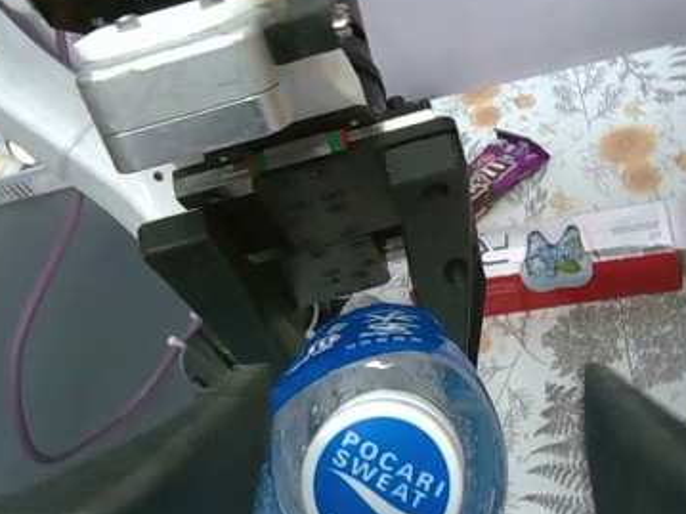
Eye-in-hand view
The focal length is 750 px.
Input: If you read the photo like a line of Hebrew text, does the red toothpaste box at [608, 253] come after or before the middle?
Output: before
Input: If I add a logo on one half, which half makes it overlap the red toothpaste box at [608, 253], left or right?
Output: right
